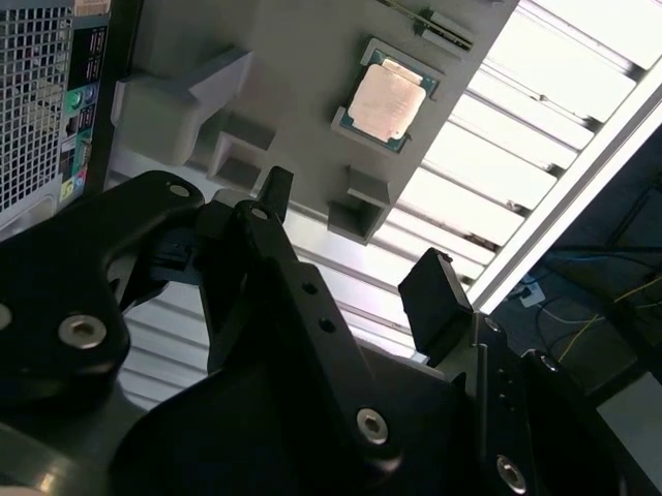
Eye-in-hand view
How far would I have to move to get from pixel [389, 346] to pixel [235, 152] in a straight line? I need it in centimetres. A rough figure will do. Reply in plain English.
The distance of pixel [389, 346] from pixel [235, 152] is about 25 centimetres.
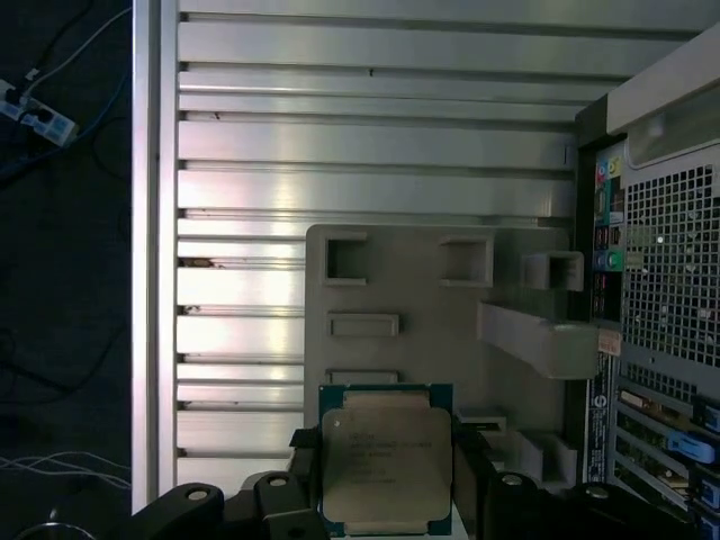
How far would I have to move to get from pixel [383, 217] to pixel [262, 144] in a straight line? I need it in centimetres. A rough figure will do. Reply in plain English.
The distance of pixel [383, 217] from pixel [262, 144] is about 11 centimetres.
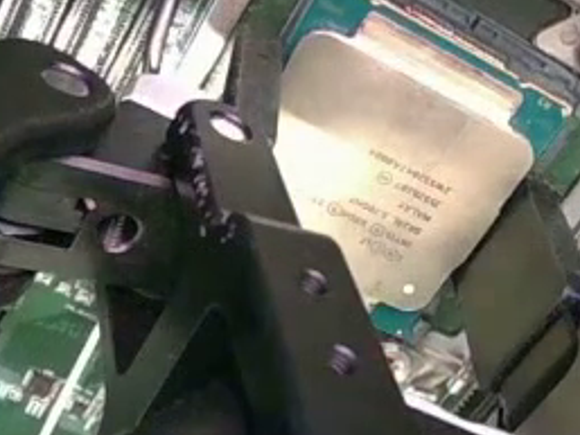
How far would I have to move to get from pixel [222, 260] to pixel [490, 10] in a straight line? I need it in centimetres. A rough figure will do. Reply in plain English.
The distance of pixel [222, 260] from pixel [490, 10] is about 8 centimetres.
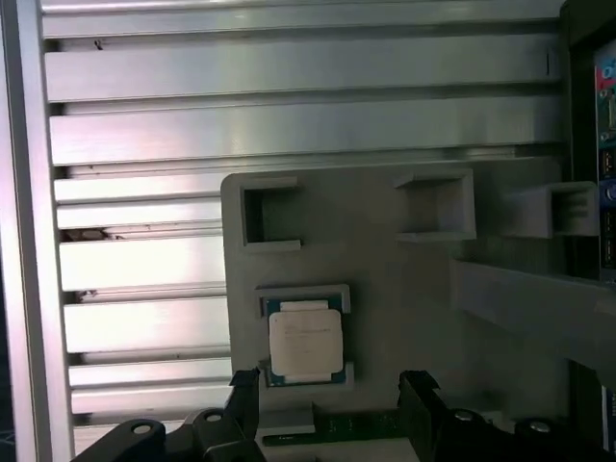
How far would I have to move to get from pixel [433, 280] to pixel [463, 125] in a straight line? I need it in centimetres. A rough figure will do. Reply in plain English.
The distance of pixel [433, 280] from pixel [463, 125] is about 10 centimetres.
